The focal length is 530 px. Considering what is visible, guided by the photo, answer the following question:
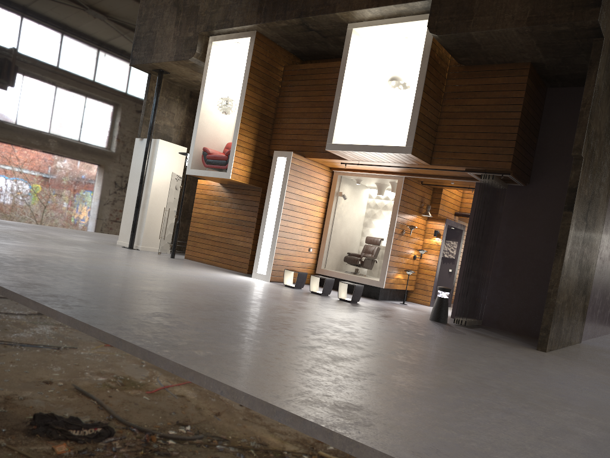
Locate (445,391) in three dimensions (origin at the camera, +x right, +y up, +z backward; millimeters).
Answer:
(1239, -1201, -4660)

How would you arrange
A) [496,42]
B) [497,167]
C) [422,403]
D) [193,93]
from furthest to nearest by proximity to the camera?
[193,93] → [497,167] → [496,42] → [422,403]

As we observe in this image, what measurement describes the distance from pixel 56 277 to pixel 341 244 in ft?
27.2

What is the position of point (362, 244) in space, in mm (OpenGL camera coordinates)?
(1624, 316, -14908)

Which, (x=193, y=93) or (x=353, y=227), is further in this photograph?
(x=193, y=93)

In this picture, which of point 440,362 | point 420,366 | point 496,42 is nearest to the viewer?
point 420,366

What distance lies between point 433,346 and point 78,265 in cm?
600

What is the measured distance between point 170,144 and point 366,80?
640cm

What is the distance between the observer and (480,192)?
10.4 metres

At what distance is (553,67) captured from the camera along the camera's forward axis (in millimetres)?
9795

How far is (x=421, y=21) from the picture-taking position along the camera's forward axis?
10148mm

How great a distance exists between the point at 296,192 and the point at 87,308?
7737 millimetres

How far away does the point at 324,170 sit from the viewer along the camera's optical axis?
43.9 ft

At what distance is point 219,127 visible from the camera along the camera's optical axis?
1387 cm

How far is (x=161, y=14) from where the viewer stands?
14169 millimetres

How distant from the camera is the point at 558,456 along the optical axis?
11.3 ft

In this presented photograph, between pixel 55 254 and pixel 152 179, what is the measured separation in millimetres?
5529

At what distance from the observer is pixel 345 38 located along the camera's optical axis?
39.1 feet

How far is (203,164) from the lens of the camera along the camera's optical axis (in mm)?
13315

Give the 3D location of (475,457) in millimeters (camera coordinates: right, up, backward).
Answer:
(1009, -1199, -3130)

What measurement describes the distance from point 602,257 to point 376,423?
10.8 m

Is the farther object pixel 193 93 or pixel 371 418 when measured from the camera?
pixel 193 93

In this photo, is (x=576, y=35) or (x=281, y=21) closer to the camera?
(x=576, y=35)
